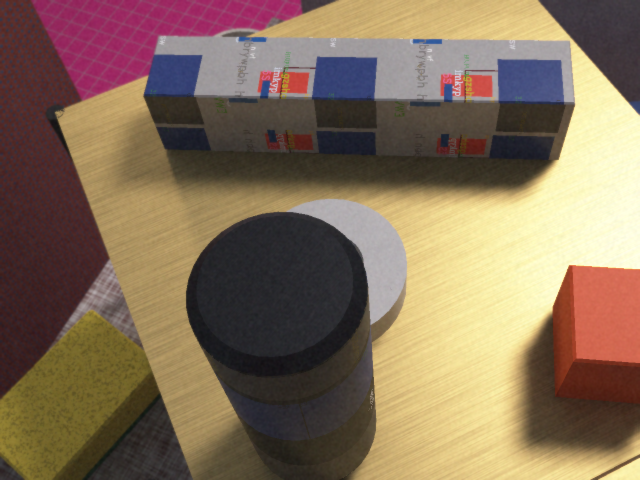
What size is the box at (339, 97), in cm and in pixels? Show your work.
Physical size ≈ 20.2 cm
Edges: (143, 95), (574, 100)
Apparent size = √((574 − 143)² + (100 − 95)²) = 431 px
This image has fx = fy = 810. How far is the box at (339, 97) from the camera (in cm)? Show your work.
Depth = focal length × physical size / apparent size = 810 × 20.2 / 431 = 38.0 cm
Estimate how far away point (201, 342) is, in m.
0.23
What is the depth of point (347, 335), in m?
0.22
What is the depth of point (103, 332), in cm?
56.7
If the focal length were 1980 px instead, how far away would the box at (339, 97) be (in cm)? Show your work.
Depth = focal length × physical size / apparent size = 1980 × 20.2 / 431 = 92.8 cm
